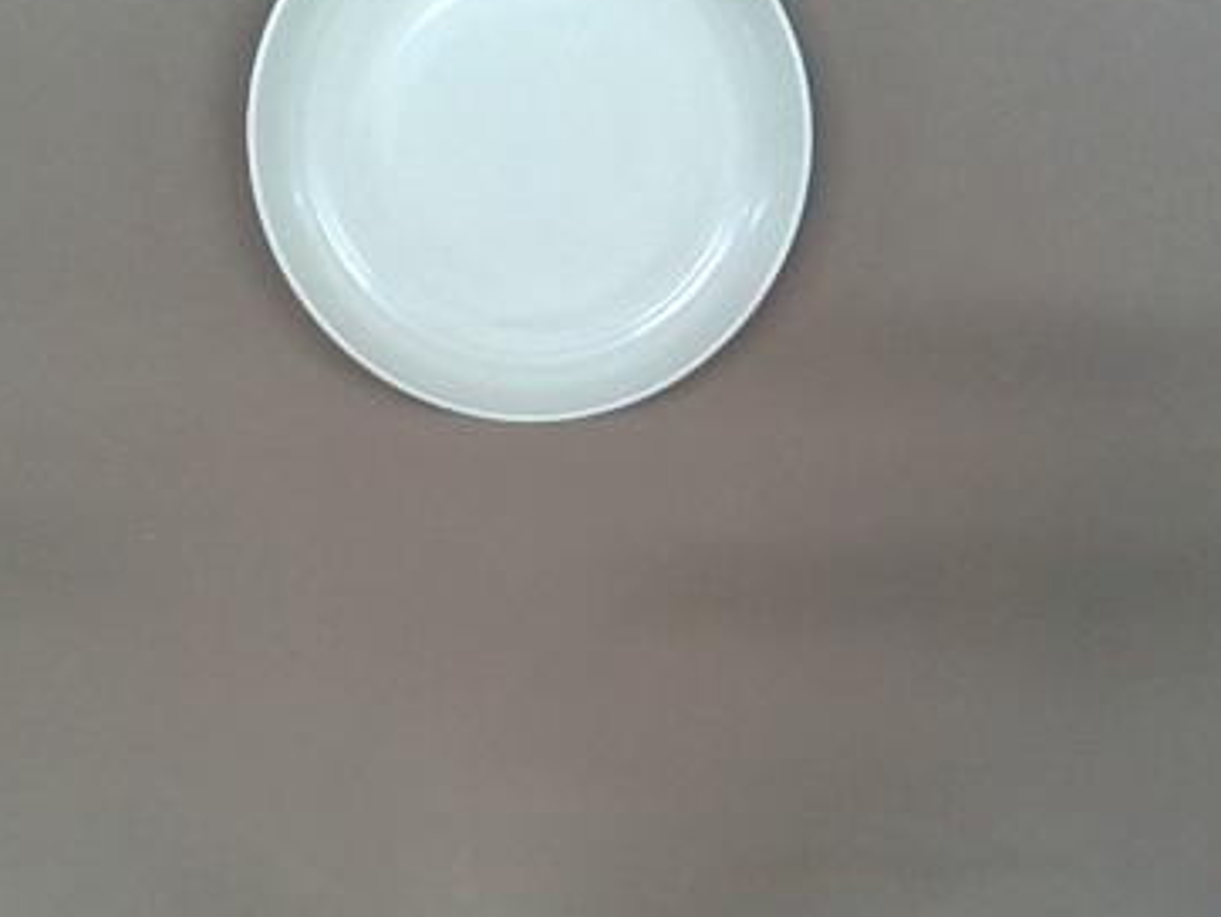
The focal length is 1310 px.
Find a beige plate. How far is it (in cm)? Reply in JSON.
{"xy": [531, 133], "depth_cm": 47.3}
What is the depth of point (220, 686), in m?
0.554
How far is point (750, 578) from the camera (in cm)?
53.9
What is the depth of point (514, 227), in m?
0.484
